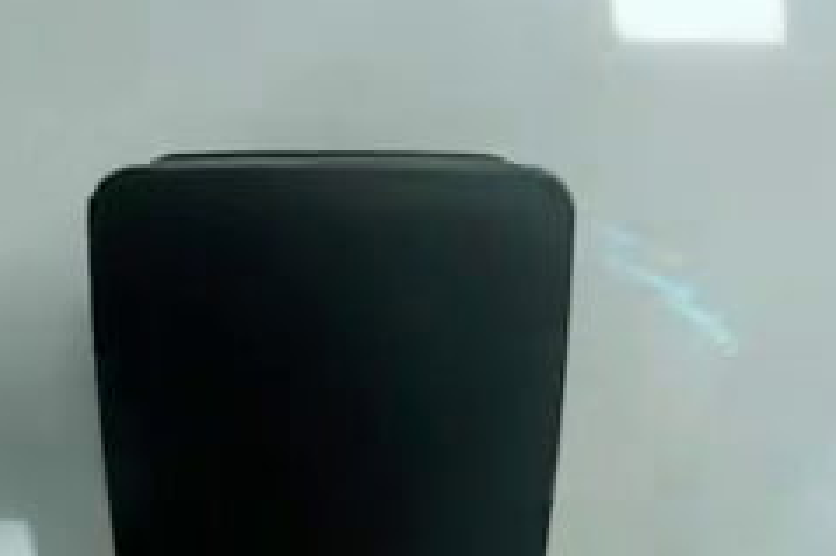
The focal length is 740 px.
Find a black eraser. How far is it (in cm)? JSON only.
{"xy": [334, 477], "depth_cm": 7.8}
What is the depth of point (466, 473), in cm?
7.8
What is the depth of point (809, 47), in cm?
9.2
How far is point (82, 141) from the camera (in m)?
0.107
